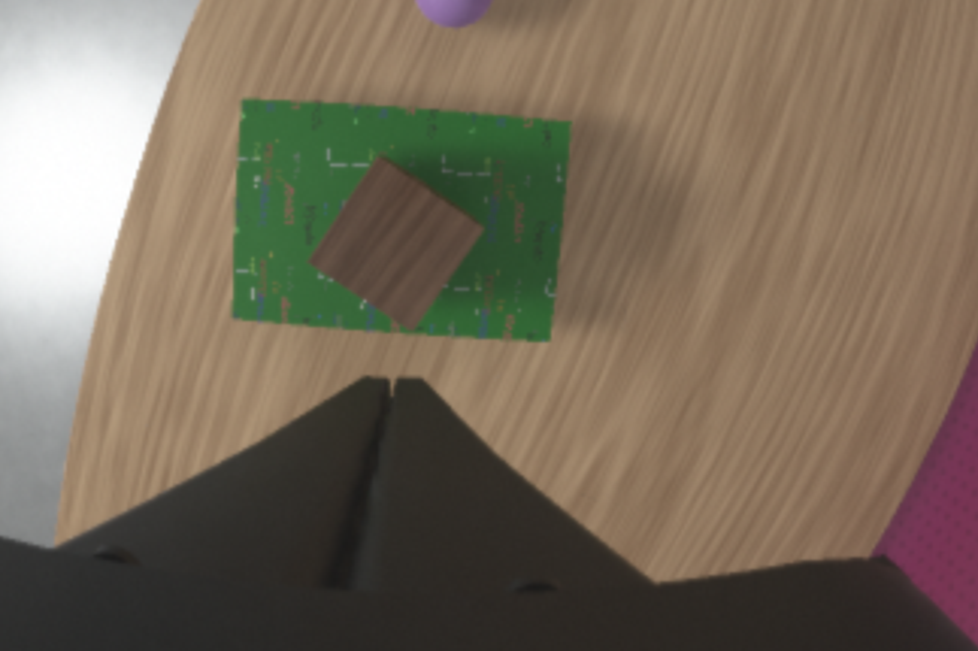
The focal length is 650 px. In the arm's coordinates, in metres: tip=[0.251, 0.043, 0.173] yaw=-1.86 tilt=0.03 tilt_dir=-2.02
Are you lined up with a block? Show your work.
Block: pixel (395, 243)
Where the gripper would land: (410, 268)
Offset right in the picture ~ -0.006 m
Offset up in the picture ~ 0.011 m
Picture right, in the arm's axes = (cos(yaw), sin(yaw)) = (cos(-1.86), sin(-1.86)) = (-0.285, -0.958)
Picture up, in the arm's axes = (-sin(yaw), cos(yaw)) = (0.958, -0.285)
Move = offset right * picture right + offset up * picture up = -0.006 * (-0.285, -0.958) + 0.011 * (0.958, -0.285) = (0.012, 0.003) m
Target = tip + move = (0.251, 0.043) + (0.012, 0.003) = (0.263, 0.046) m
Distance to move = sqrt(0.012**2 + 0.003**2) = 0.012 m
Lined up (within 0.02 m)? 0.012 < 0.02, so yes
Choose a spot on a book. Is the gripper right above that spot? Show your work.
Book: pixel (437, 146)
Where the gripper would land: (410, 268)
Offset right in the picture ~ 0.013 m
Offset up in the picture ~ 0.055 m
Picture right, in the arm's axes = (cos(yaw), sin(yaw)) = (cos(-1.86), sin(-1.86)) = (-0.285, -0.958)
Picture up, in the arm's axes = (-sin(yaw), cos(yaw)) = (0.958, -0.285)
Move = offset right * picture right + offset up * picture up = 0.013 * (-0.285, -0.958) + 0.055 * (0.958, -0.285) = (0.049, -0.028) m
Target = tip + move = (0.251, 0.043) + (0.049, -0.028) = (0.300, 0.015) m
Distance to move = sqrt(0.049**2 + (-0.028)**2) = 0.056 m
Lined up (within 0.02 m)? 0.056 >= 0.02, so no
